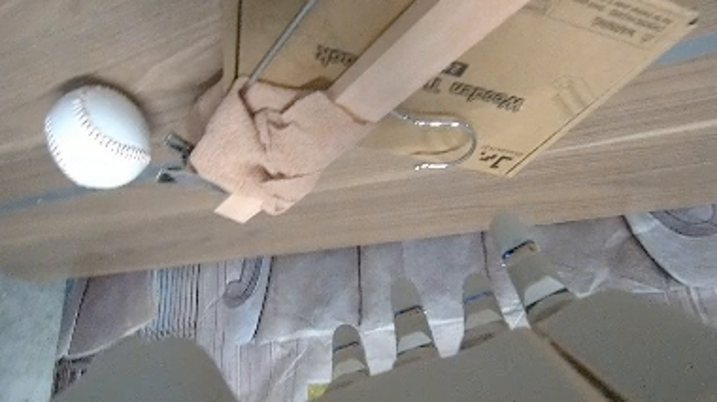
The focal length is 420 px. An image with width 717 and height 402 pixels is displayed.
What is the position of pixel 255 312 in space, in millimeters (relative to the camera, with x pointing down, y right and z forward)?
(166, -166, 658)

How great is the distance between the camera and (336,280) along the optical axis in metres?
0.628

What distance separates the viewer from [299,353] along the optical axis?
0.600 m

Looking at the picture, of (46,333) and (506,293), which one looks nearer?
(506,293)

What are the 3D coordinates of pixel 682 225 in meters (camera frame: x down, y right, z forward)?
(0.029, 0.385, 0.509)

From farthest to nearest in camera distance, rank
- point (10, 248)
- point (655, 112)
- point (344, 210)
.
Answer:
point (10, 248) → point (344, 210) → point (655, 112)

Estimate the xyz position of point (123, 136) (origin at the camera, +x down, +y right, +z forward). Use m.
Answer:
(-0.045, -0.185, 0.336)

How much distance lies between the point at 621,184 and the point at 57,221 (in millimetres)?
728

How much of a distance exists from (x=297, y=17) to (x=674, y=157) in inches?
15.04

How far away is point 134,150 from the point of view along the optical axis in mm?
348

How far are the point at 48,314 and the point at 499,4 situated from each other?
1062 millimetres

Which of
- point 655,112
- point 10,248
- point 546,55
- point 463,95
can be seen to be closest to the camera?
point 546,55

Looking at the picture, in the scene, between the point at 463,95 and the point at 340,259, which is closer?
the point at 463,95

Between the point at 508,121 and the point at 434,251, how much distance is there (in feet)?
1.164

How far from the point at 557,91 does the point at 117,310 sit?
81.4 cm

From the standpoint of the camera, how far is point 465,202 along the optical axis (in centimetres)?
49.8

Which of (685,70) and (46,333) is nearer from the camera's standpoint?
(685,70)

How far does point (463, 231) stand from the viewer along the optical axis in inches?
22.46

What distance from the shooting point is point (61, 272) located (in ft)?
2.712

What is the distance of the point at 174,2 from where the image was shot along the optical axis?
11.07 inches

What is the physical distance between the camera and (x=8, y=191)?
52.8 centimetres

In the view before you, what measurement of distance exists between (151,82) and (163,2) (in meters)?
0.079

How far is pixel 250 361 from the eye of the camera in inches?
24.66
